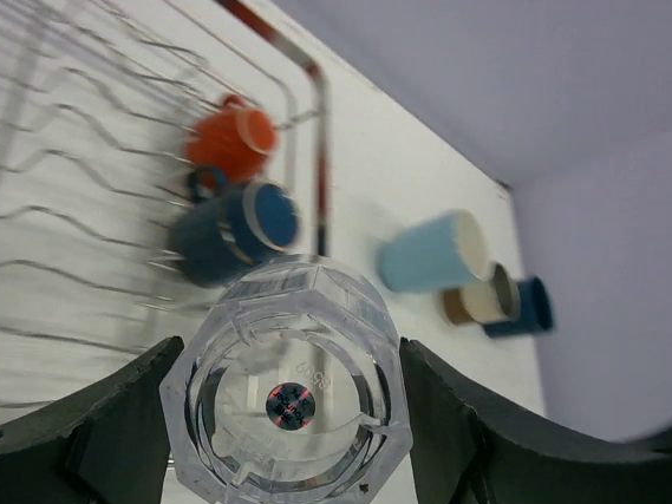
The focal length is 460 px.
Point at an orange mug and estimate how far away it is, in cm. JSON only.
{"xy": [234, 141], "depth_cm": 33.7}
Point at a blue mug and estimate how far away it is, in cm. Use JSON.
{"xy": [237, 229], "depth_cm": 28.8}
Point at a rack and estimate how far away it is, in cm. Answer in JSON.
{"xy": [66, 105], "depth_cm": 32.8}
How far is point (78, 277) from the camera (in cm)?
30.6
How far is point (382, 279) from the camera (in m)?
0.552
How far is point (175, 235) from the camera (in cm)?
32.8
